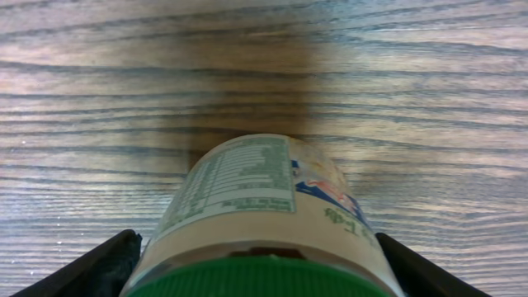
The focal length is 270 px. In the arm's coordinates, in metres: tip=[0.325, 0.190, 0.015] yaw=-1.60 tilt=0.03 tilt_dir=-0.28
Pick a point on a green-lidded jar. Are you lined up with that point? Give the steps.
Green-lidded jar: pixel (262, 234)
Spot straight below the gripper: (261, 209)
Offset right in the picture ~ 0.000 m
Offset up in the picture ~ 0.031 m, ignoring height (the point only appears below the landing spot because of the viewpoint)
Picture right, in the arm's axes = (cos(yaw), sin(yaw)) = (cos(-1.60), sin(-1.60)) = (-0.029, -1.000)
Picture up, in the arm's axes = (-sin(yaw), cos(yaw)) = (1.000, -0.029)
Move = offset right * picture right + offset up * picture up = 0.000 * (-0.029, -1.000) + 0.031 * (1.000, -0.029) = (0.031, -0.001) m
Target = tip + move = (0.325, 0.190) + (0.031, -0.001) = (0.356, 0.189) m
Distance to move = sqrt(0.031**2 + (-0.001)**2) = 0.031 m
Lined up (within 0.02 m)? 0.031 >= 0.02, so no
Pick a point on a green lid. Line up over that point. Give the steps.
Green lid: pixel (256, 276)
Spot straight below the gripper: (261, 209)
Offset right in the picture ~ -0.001 m
Offset up in the picture ~ 0.029 m, ignoring height (the point only appears below the landing spot because of the viewpoint)
Picture right, in the arm's axes = (cos(yaw), sin(yaw)) = (cos(-1.60), sin(-1.60)) = (-0.029, -1.000)
Picture up, in the arm's axes = (-sin(yaw), cos(yaw)) = (1.000, -0.029)
Move = offset right * picture right + offset up * picture up = -0.001 * (-0.029, -1.000) + 0.029 * (1.000, -0.029) = (0.029, 0.000) m
Target = tip + move = (0.325, 0.190) + (0.029, 0.000) = (0.354, 0.190) m
Distance to move = sqrt(0.029**2 + 0.000**2) = 0.029 m
Lined up before the move (within 0.02 m)? 0.029 >= 0.02, so no
